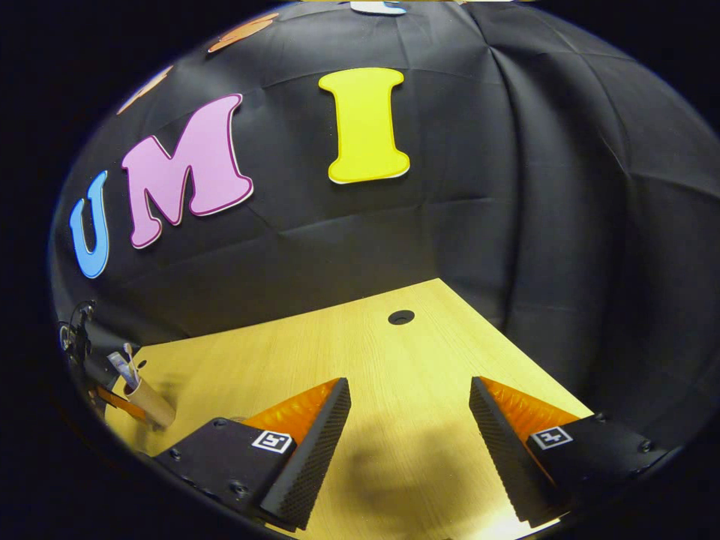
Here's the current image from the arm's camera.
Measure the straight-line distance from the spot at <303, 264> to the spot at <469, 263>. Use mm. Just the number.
393
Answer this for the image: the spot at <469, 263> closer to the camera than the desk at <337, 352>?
No
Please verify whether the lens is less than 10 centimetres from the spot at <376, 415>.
No
